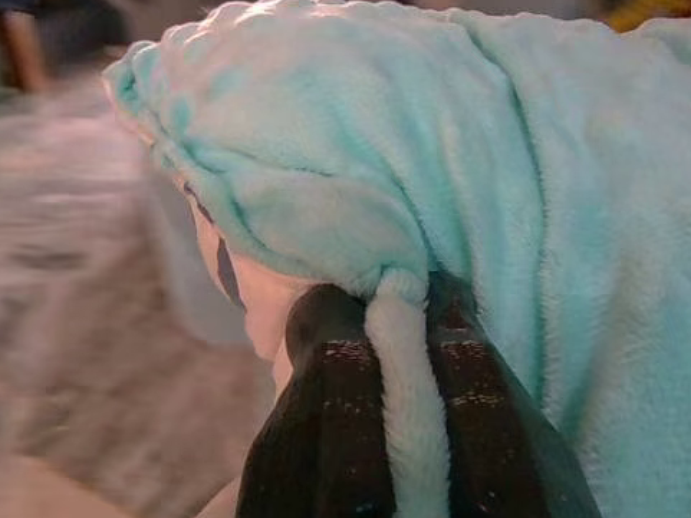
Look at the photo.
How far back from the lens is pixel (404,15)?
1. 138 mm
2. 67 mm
1
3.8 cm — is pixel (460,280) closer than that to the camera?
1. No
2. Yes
1
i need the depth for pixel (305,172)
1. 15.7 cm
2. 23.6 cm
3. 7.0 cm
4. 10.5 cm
4
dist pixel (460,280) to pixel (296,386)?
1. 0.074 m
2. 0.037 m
2
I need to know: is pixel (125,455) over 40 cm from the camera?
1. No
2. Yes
2
